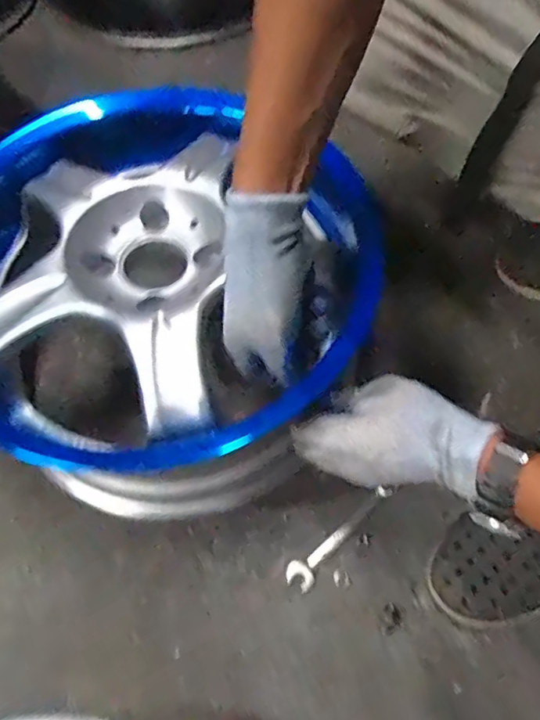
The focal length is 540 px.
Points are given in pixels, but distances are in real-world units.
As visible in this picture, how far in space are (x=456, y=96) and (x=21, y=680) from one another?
0.640 metres

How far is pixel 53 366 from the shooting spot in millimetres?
619

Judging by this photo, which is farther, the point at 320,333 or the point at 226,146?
the point at 226,146

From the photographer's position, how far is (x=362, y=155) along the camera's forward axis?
26.59 inches

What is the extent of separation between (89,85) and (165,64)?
204 millimetres

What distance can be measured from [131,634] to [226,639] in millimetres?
90

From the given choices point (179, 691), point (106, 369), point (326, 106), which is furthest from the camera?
point (106, 369)

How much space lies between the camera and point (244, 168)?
0.362 meters

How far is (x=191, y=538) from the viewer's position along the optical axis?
53.3 centimetres

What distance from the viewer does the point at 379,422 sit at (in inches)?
15.81

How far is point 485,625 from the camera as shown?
0.482 m

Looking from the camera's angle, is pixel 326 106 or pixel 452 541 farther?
pixel 452 541

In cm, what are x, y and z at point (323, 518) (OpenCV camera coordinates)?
(5.4, 15.8, 53.8)

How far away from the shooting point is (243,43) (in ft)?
2.888

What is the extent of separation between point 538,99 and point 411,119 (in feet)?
0.355

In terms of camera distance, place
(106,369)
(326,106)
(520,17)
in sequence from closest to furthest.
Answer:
(326,106) < (520,17) < (106,369)

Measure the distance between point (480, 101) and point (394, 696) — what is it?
518 mm

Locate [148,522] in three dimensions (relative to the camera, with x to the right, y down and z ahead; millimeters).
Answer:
(-121, 161, 534)

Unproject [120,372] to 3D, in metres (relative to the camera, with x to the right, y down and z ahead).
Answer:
(-0.174, 0.015, 0.631)

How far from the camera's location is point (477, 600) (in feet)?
1.541

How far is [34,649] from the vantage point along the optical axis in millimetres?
499

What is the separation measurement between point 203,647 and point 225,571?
0.221 ft

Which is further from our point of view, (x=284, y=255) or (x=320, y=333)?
(x=320, y=333)
